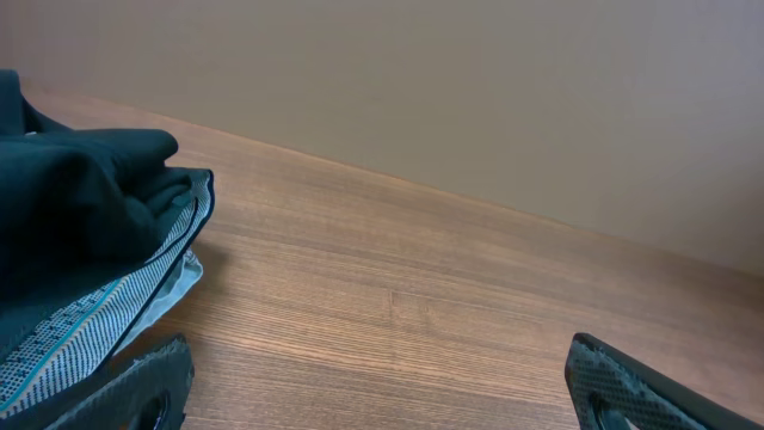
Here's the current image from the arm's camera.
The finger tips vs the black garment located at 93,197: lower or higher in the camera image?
The finger tips are lower in the camera image.
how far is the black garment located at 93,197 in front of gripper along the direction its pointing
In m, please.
Around 0.093 m to go.
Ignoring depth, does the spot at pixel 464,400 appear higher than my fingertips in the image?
No.
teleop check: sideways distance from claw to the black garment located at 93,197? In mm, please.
134 mm left, more or less.
